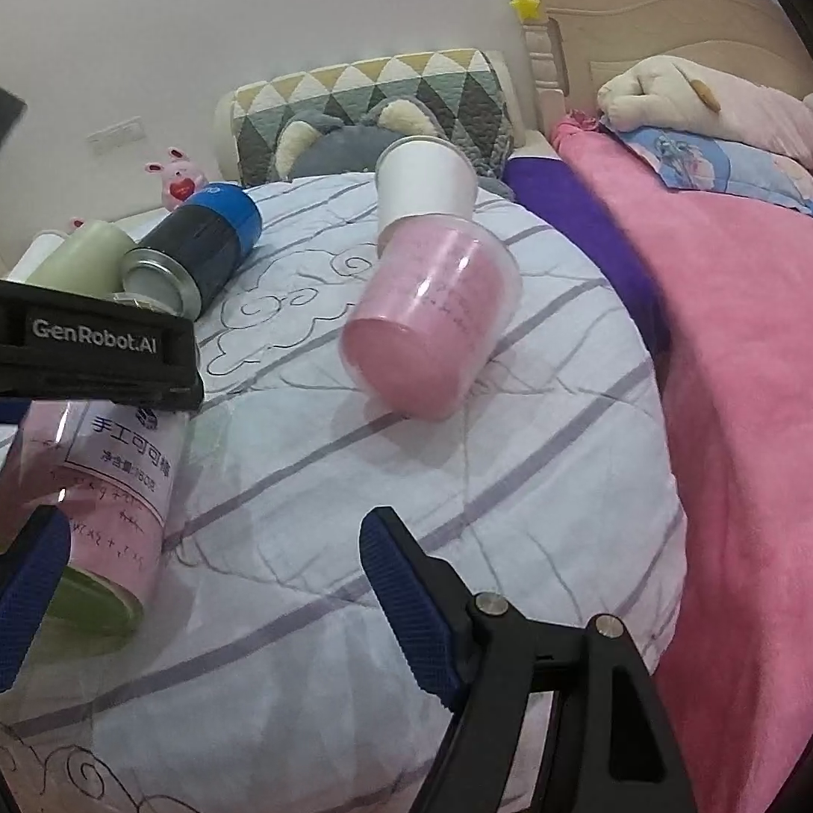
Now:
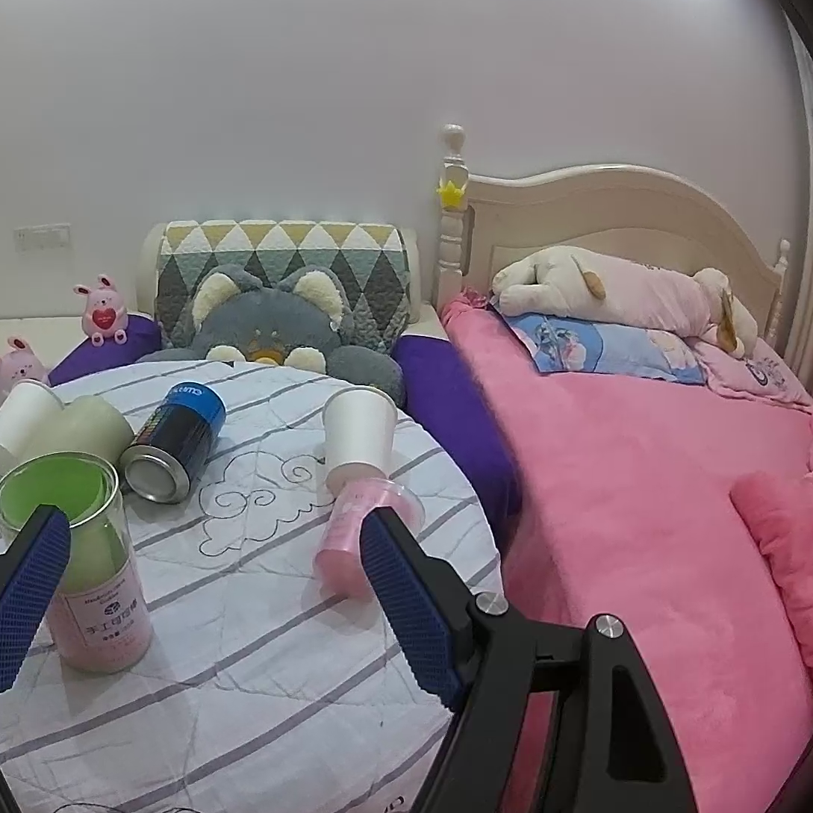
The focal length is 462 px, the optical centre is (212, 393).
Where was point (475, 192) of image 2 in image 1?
[551, 2]
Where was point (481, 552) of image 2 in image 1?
[621, 350]
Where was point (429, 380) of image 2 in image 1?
[545, 197]
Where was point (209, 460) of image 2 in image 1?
[241, 269]
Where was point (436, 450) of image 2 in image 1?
[542, 227]
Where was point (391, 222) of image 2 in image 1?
[472, 46]
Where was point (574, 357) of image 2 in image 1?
[702, 174]
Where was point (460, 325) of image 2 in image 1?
[572, 148]
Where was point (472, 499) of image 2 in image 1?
[600, 281]
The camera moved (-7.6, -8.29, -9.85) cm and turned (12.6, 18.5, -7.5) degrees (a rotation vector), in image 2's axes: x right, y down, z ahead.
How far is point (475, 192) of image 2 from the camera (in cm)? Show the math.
In image 1: (551, 2)
Lens distortion: too large to triangulate
Depth ≈ 99.0 cm
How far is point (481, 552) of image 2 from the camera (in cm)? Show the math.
In image 1: (621, 350)
Lens distortion: too large to triangulate
Depth ≈ 29.8 cm
